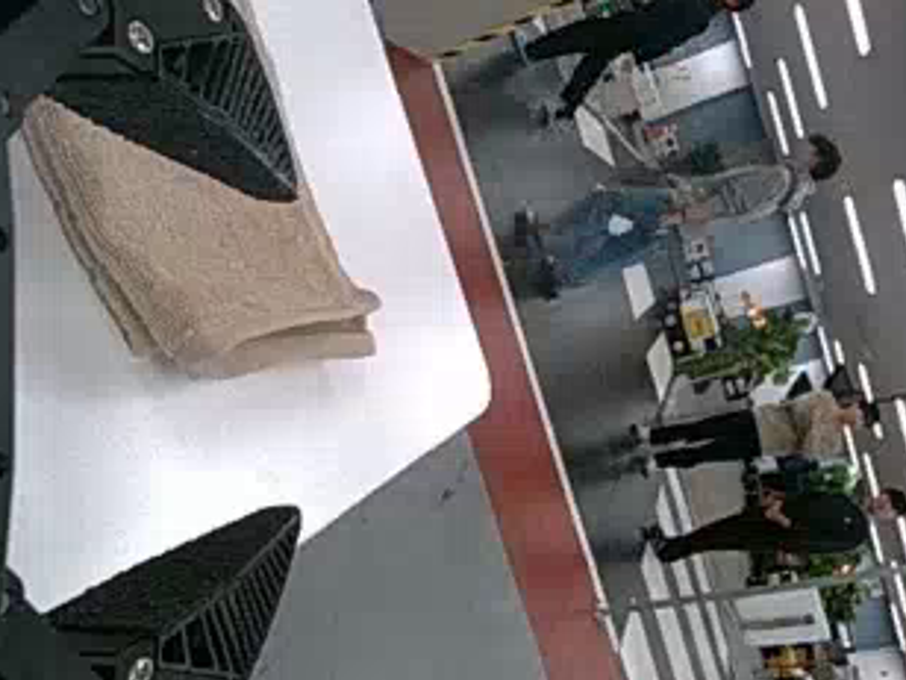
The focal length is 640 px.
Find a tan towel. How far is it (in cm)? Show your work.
Position in the image: (163, 228)
Edges: (59, 215), (366, 325)
Size in pixels = sqrt((366 - 59)^2 + (325 - 215)^2) = 326 px
Real size: about 16.7 cm
Depth = focal length * real size / size in pixels = 640 * 16.7 / 326 = 32.8 cm
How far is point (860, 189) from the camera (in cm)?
738.1
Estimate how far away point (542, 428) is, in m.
3.32
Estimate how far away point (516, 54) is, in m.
4.89
